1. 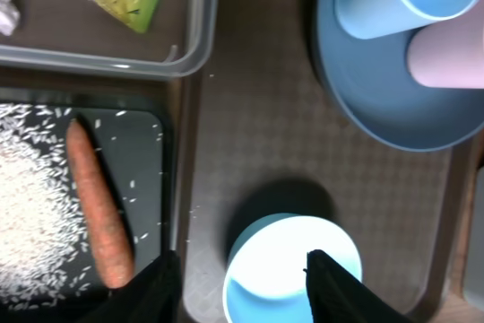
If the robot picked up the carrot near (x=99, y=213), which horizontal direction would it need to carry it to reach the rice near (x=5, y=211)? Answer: left
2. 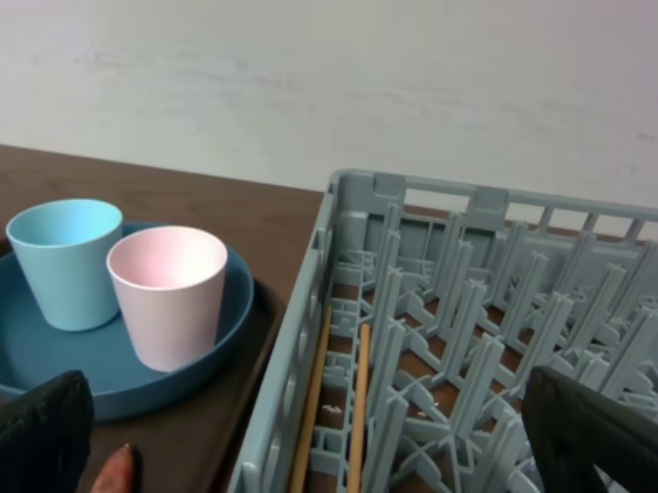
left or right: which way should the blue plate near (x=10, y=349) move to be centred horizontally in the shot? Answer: right
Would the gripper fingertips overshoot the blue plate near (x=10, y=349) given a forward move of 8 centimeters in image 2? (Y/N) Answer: N
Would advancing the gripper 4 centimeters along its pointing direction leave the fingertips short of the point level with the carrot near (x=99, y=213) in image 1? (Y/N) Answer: Y
